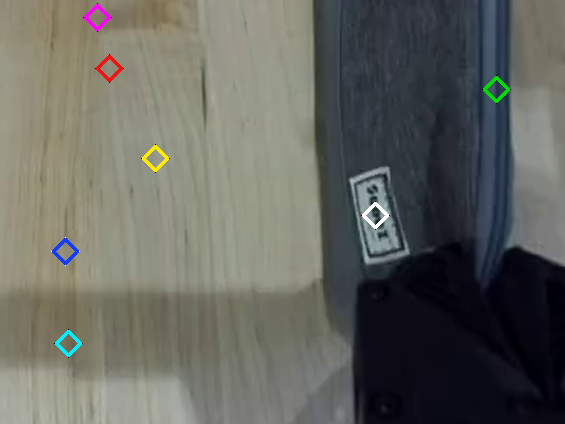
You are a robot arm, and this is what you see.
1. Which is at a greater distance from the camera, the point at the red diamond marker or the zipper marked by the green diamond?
the point at the red diamond marker
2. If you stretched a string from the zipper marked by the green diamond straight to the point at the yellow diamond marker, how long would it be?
15.0 cm
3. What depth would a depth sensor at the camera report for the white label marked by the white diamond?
22.5 cm
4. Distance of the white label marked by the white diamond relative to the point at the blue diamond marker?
13.0 cm
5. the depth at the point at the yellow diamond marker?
25.9 cm
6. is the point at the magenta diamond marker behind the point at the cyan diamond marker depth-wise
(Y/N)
Y
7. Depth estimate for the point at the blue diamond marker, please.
24.4 cm
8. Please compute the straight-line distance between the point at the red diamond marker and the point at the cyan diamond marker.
12.3 cm
